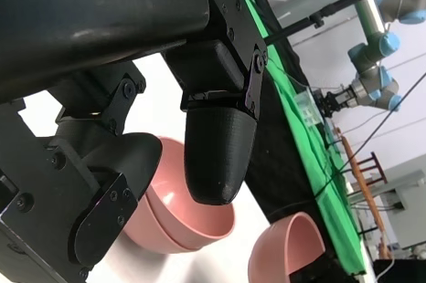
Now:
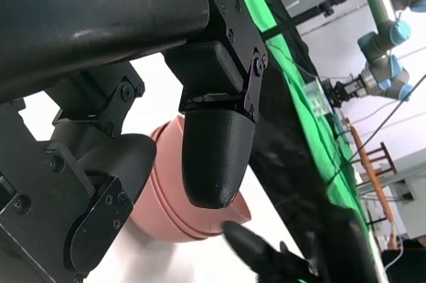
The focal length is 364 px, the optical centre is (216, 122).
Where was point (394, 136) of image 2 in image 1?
[384, 146]
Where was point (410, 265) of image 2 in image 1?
[401, 274]
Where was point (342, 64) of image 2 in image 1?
[332, 74]
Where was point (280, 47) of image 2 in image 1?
[271, 57]
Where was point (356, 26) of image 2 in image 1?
[347, 38]
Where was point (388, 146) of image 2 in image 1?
[378, 156]
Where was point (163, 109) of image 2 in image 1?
[155, 117]
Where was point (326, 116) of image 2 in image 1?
[317, 126]
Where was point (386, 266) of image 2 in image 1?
[377, 275]
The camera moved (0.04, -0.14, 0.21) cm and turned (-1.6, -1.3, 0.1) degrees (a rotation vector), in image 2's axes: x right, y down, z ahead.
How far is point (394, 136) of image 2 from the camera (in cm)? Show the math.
Match in image 1: (384, 146)
Lens distortion: small
Without the rotation = (384, 146) rotated by (1.6, 1.3, -0.1) degrees = (394, 136)
Parallax in x = 394 − 394 = 0 px, too small to triangulate
Depth by eye ≈ 223.1 cm
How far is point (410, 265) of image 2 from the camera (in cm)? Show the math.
Match in image 1: (401, 274)
Lens distortion: small
Without the rotation = (401, 274) rotated by (1.6, 1.3, -0.1) degrees = (410, 264)
Parallax in y = 264 − 265 = -1 px, too small to triangulate
Depth by eye ≈ 154.3 cm
